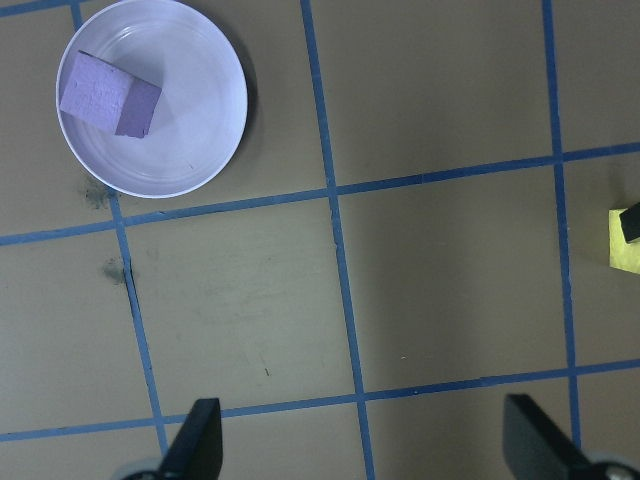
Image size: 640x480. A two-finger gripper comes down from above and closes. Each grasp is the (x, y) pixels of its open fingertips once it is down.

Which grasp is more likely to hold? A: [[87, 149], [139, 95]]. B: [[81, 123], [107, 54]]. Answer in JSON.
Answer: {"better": "B", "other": "finger_hits_object"}

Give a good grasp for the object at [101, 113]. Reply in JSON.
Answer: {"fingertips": [[100, 135], [121, 58]]}

